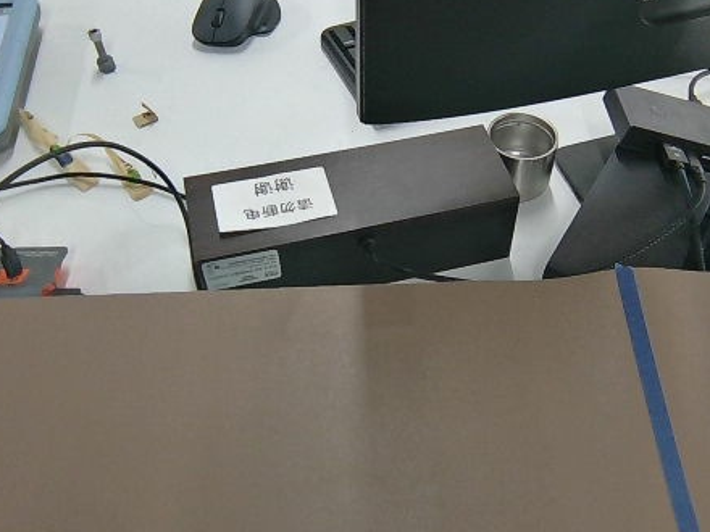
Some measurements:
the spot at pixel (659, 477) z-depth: 350 mm
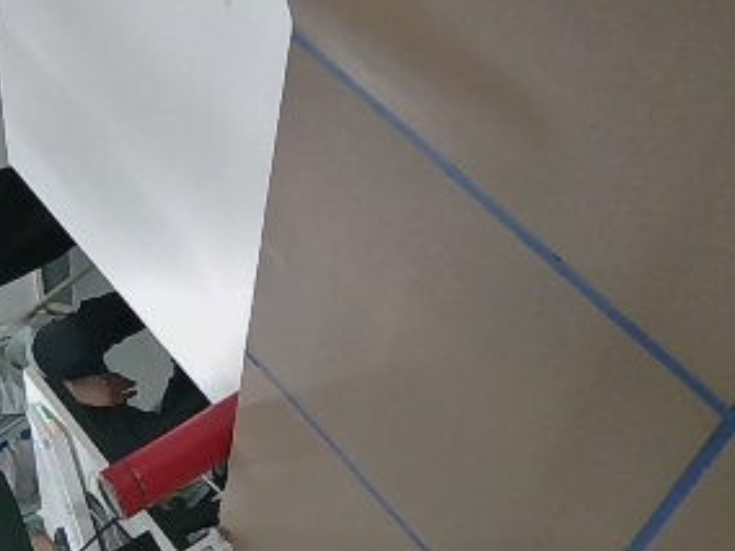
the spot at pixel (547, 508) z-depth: 897 mm
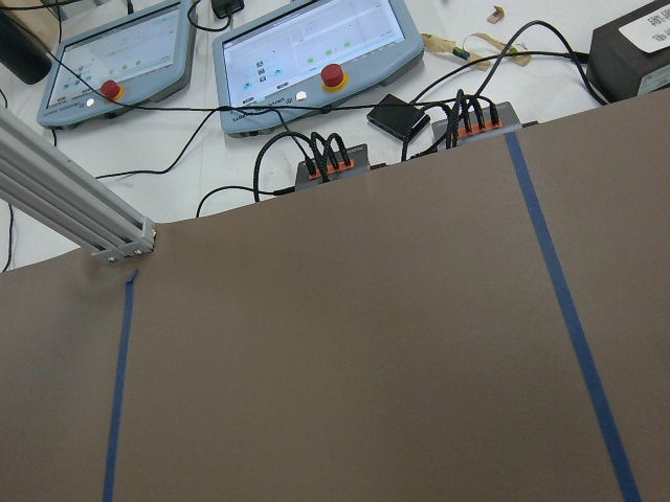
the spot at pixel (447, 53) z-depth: 644 mm
